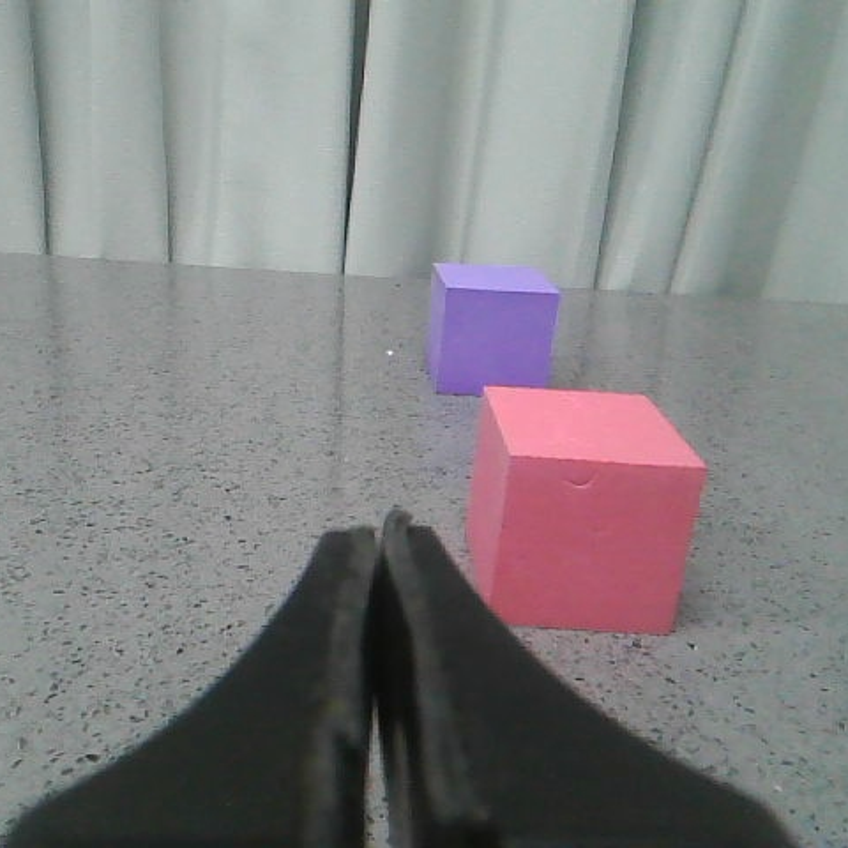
**Question:** Judging by the camera image, is 'the gripper is not to the right of the pink-red cube seen at (583, 495)' false or true?
**Answer:** true

**Question:** Swinging the camera right or left: which one points it more at the pink-red cube seen at (583, 495)?
**Answer:** right

